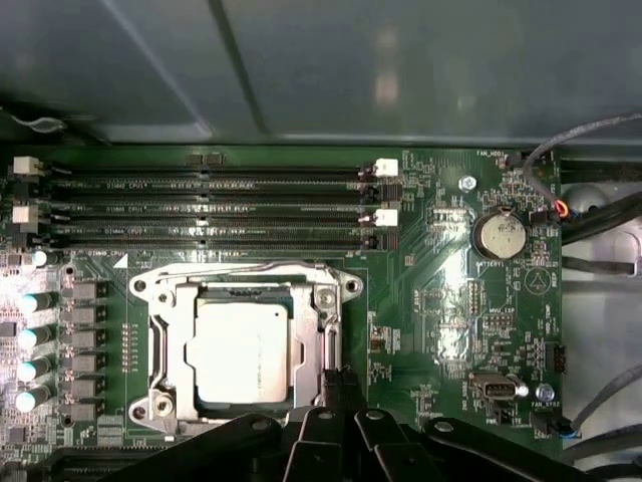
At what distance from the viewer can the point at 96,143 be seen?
17.7 centimetres

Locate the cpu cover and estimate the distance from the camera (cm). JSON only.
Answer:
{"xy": [168, 340], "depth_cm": 17.1}

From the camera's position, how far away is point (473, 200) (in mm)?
180

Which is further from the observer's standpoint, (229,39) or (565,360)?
(565,360)

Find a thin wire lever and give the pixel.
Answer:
(241,268)

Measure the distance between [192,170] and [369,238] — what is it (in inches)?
3.30

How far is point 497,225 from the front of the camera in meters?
0.174

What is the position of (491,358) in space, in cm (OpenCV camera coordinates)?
(7.8, 5.0, 17.8)

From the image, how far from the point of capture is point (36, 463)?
161 mm

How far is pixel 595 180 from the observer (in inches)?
7.73

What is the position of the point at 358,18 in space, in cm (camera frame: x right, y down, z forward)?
(0.9, -5.0, 8.6)

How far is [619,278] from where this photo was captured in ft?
0.641

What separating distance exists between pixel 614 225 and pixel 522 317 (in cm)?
6.6

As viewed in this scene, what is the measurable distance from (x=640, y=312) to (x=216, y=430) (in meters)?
0.207

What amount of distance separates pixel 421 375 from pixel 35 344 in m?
0.167

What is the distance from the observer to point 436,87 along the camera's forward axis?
0.401 feet

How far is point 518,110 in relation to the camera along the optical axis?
0.140 m

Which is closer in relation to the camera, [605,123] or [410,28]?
[410,28]

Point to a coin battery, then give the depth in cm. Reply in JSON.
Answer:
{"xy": [500, 237], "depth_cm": 17.3}

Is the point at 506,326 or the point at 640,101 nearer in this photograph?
the point at 640,101
